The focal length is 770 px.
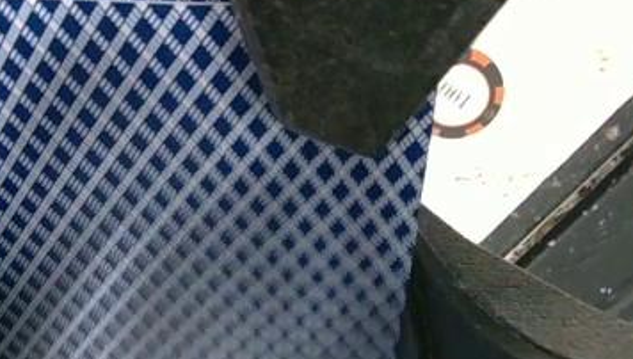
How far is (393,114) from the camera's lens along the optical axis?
3.02 inches

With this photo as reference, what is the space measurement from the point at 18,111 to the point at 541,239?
0.310 metres

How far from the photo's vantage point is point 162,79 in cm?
9.9

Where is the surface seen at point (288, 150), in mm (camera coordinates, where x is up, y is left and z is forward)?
(4, 4, 105)

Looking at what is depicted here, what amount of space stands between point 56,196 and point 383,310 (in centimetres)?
5.1

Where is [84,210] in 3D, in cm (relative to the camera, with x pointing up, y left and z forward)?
(-0.4, 3.3, 10.8)

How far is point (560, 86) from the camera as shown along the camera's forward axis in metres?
0.336

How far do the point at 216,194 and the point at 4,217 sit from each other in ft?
0.102

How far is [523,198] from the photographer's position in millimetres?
360

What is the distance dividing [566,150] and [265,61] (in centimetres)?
30.0

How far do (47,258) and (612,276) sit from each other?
32.1 cm

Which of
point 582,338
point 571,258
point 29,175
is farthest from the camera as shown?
point 571,258

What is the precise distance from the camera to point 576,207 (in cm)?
36.4

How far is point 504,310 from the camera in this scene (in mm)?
88

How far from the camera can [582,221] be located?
366 mm

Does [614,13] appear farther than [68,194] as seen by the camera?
Yes

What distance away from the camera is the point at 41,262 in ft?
0.367

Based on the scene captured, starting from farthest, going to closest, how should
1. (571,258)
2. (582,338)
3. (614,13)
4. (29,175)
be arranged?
(571,258), (614,13), (29,175), (582,338)

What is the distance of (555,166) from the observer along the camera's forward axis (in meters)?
0.353

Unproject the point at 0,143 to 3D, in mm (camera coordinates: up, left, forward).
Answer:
(5, 43, 102)

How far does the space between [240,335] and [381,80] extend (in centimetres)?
6.1

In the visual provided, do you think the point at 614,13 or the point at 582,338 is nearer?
the point at 582,338

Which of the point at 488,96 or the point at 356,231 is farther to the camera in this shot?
the point at 488,96
